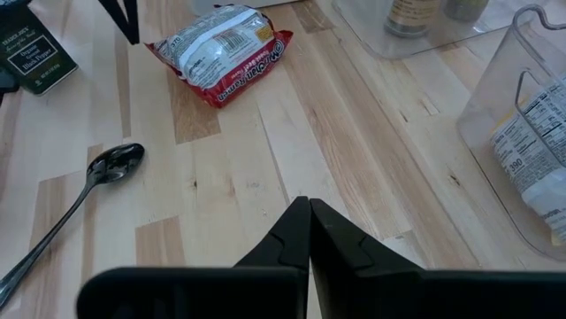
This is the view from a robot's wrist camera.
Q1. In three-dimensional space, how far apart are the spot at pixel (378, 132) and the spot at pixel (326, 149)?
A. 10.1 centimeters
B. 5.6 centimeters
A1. B. 5.6 centimeters

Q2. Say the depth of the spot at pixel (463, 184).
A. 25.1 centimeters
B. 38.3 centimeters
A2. A. 25.1 centimeters

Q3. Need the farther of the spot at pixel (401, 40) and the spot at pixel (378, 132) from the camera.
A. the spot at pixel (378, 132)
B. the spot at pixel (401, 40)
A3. B. the spot at pixel (401, 40)

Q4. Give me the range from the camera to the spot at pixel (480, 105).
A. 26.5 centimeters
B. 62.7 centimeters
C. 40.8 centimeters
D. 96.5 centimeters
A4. A. 26.5 centimeters

